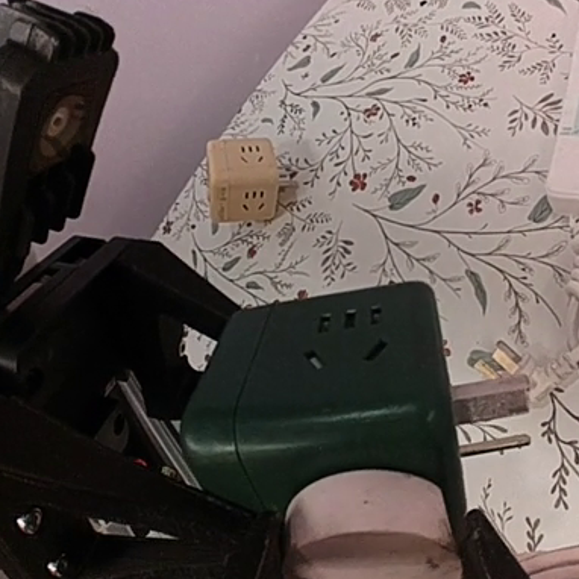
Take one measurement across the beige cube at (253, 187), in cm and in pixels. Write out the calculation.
Real size ≈ 7.3 cm
Edges: (251, 138), (255, 222)
Apparent size = √((255 - 251)² + (222 - 138)²) = 84 px
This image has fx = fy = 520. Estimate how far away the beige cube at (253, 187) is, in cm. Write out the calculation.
Depth = focal length × real size / apparent size = 520 × 7.3 / 84 = 45.2 cm
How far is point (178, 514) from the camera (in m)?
0.096
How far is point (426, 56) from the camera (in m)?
0.443
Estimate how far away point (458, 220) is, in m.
0.358
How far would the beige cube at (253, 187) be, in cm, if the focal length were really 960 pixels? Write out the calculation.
Depth = focal length × real size / apparent size = 960 × 7.3 / 84 = 83.4 cm
